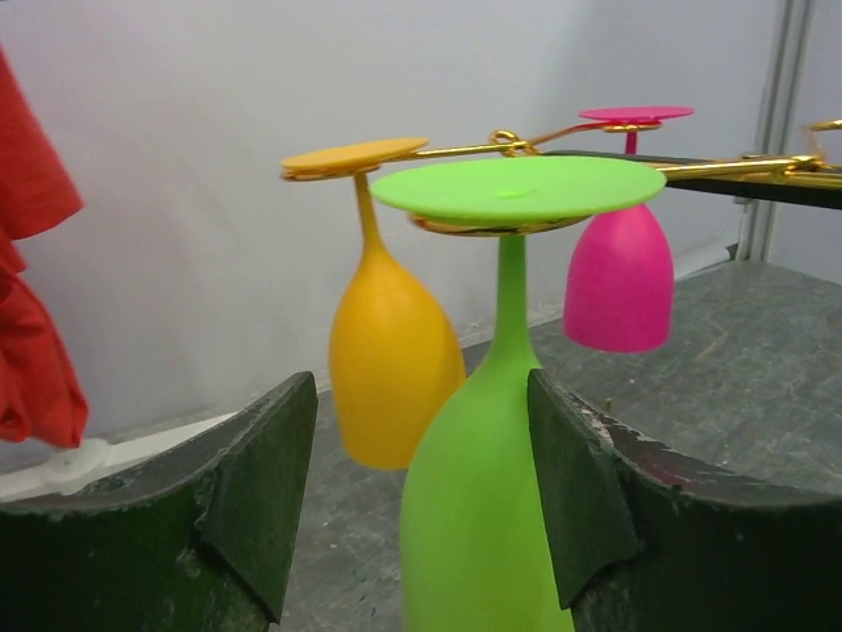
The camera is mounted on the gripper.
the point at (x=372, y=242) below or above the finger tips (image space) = above
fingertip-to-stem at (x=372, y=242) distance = 14.0 centimeters
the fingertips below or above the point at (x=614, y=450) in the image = above
